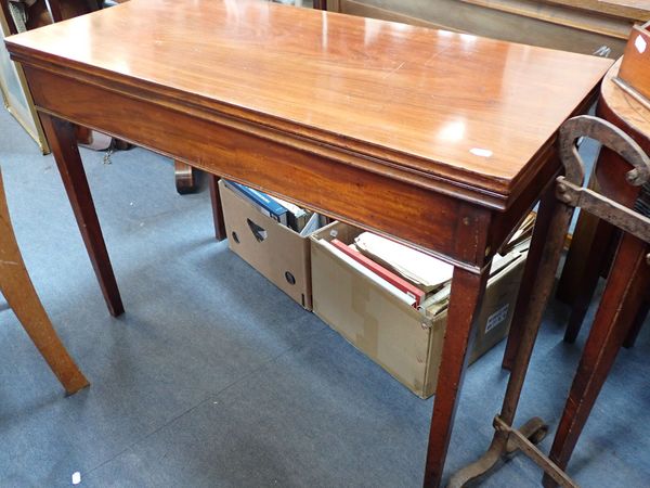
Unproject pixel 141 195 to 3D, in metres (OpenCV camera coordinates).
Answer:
(-0.70, -0.18, 2.19)

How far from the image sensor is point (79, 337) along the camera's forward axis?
1.59 m

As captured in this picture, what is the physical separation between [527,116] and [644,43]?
0.54 ft

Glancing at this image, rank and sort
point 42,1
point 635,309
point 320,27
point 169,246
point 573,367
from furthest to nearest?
point 42,1 → point 169,246 → point 573,367 → point 320,27 → point 635,309

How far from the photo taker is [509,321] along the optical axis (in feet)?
4.93

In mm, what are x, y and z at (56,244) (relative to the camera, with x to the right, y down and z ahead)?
(-896, 2, 1933)

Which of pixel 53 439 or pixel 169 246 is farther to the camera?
pixel 169 246

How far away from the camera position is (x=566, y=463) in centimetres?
116

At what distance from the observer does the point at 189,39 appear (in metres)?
1.17

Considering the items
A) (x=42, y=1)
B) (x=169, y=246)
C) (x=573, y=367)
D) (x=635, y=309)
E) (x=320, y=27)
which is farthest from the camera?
(x=42, y=1)

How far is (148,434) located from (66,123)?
28.7 inches

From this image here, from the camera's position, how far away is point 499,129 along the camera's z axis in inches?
31.3

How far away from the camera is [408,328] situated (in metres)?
1.31

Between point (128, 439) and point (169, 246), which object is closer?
point (128, 439)

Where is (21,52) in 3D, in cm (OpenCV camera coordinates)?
(-62, -39, 117)

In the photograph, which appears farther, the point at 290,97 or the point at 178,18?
the point at 178,18

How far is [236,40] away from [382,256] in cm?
59

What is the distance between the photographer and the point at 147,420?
1358mm

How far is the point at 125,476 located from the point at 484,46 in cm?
115

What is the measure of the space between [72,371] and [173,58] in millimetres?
801

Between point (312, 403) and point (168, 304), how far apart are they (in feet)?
1.85

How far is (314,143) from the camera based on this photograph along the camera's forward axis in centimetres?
83

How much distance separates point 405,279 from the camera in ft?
4.42
